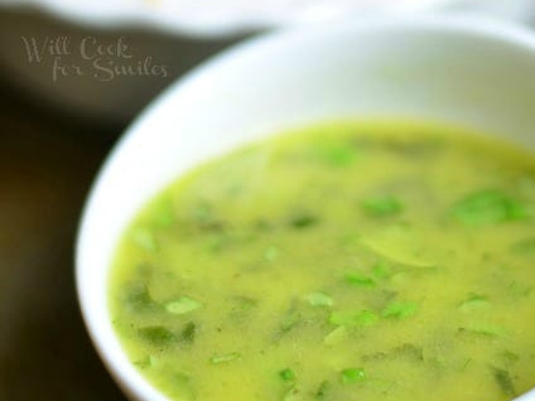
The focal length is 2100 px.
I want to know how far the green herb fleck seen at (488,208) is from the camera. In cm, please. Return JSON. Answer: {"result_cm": 37.4}
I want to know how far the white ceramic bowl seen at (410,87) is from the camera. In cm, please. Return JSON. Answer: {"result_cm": 40.4}
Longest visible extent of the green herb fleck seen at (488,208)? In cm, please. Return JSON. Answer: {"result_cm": 1.3}
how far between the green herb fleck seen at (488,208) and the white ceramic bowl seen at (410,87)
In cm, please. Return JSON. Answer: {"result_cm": 3.9}
